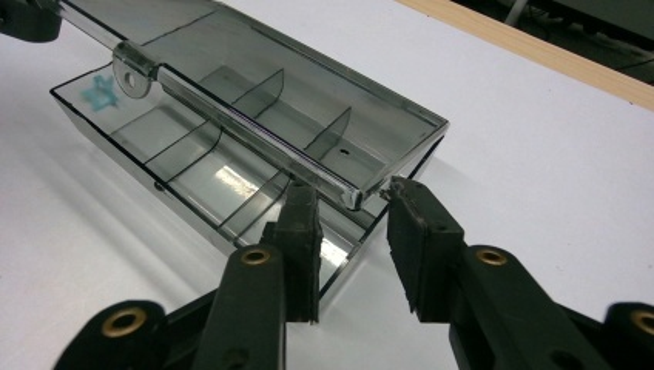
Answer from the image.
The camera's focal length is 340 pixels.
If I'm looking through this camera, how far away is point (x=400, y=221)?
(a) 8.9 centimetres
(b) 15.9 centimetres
a
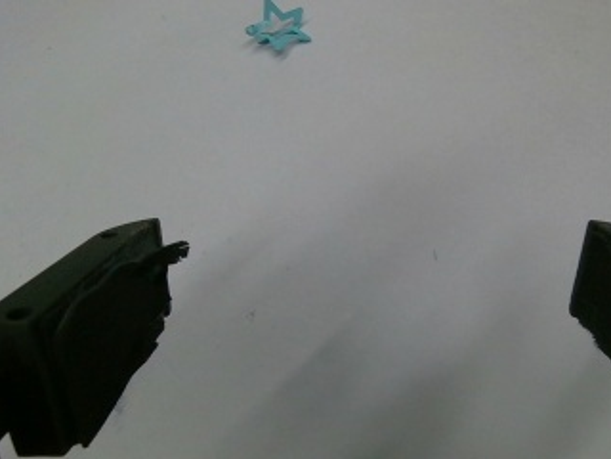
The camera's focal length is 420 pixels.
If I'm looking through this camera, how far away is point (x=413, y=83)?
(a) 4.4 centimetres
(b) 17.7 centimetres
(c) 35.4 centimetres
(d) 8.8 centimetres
b
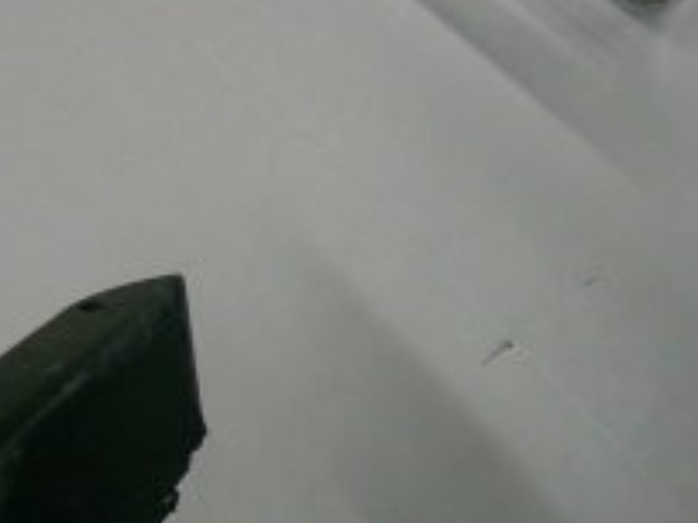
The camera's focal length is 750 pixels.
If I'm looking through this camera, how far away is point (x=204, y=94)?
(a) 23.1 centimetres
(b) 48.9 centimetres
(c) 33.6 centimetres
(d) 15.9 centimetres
d
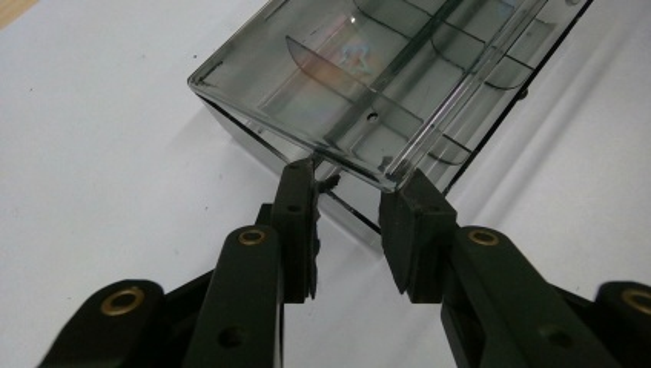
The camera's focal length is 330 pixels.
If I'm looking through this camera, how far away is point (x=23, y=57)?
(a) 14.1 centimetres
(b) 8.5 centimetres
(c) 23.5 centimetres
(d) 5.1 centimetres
c
